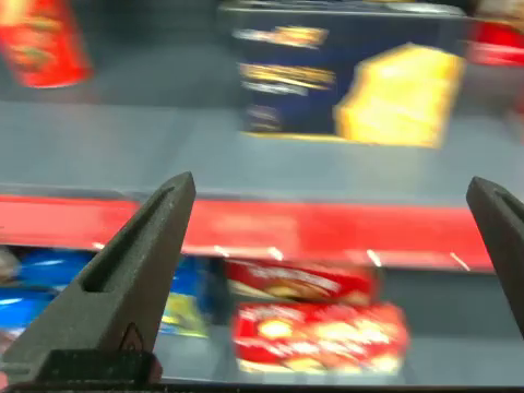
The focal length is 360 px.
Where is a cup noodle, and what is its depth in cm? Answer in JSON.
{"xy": [294, 337], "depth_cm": 49.0}
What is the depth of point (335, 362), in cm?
51.6
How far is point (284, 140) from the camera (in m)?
0.323
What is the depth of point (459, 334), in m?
0.588
